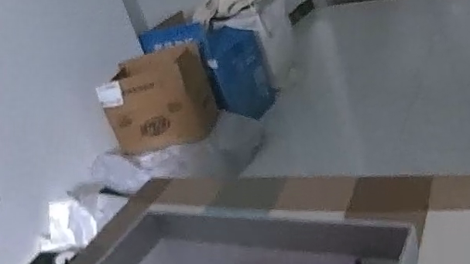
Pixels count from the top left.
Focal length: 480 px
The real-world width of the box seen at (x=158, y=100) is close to 11.5 inches.
